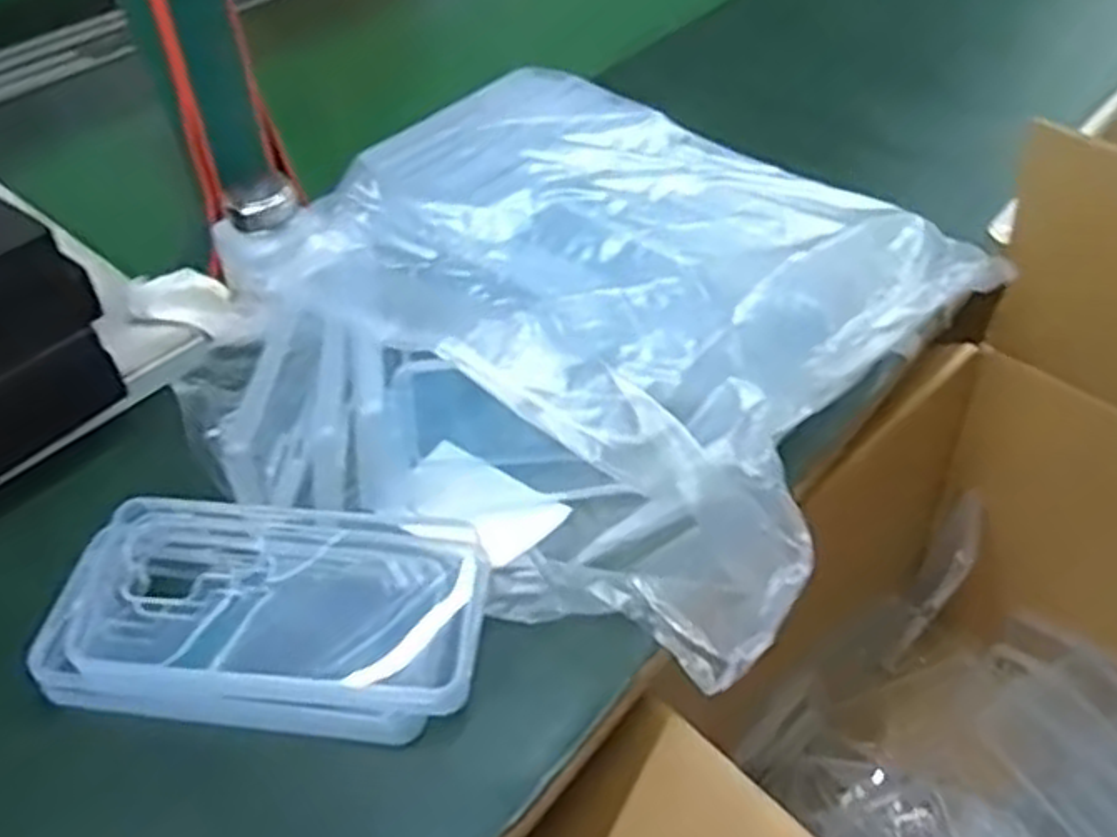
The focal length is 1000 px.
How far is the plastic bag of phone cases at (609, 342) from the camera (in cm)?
58.1
